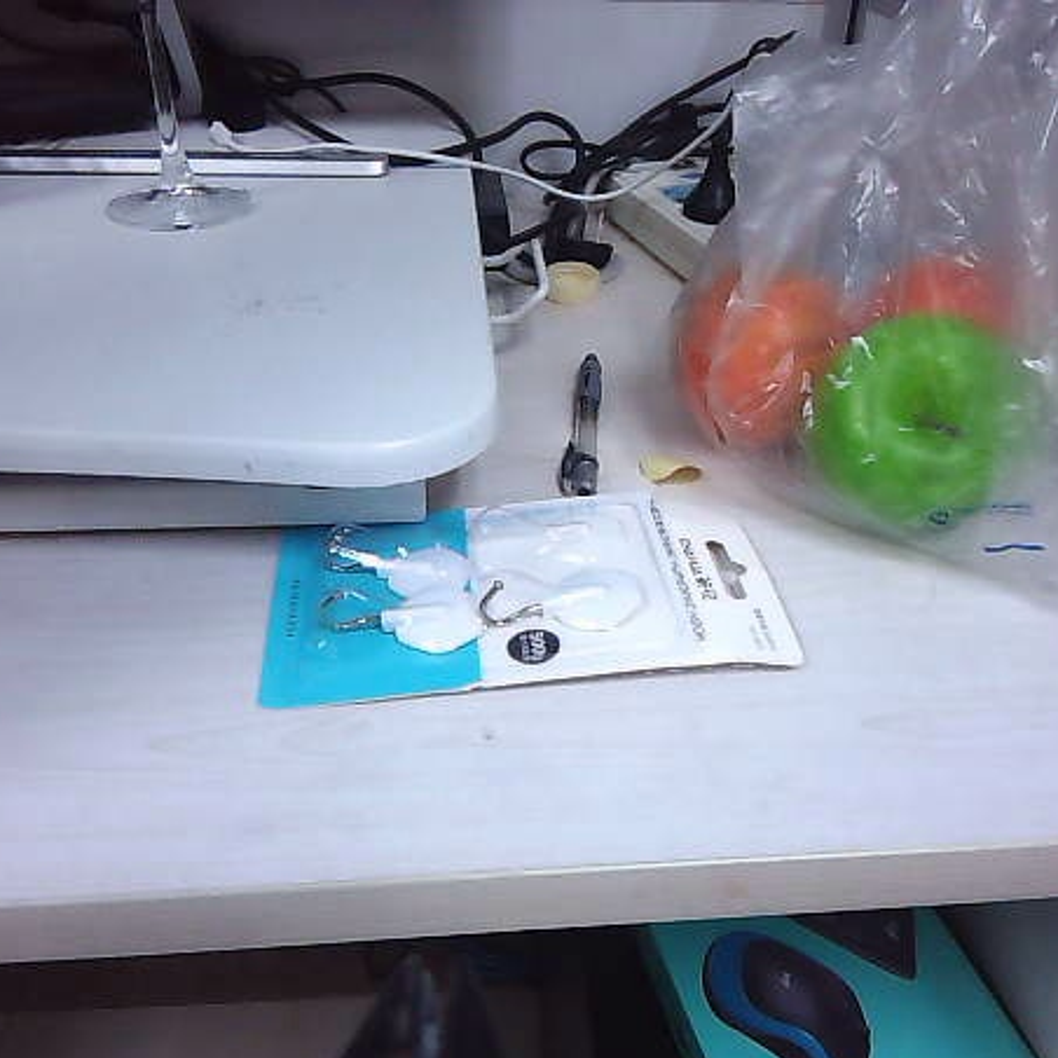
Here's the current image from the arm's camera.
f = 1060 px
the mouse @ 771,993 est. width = 0.050 m
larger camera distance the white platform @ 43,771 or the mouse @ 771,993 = the mouse
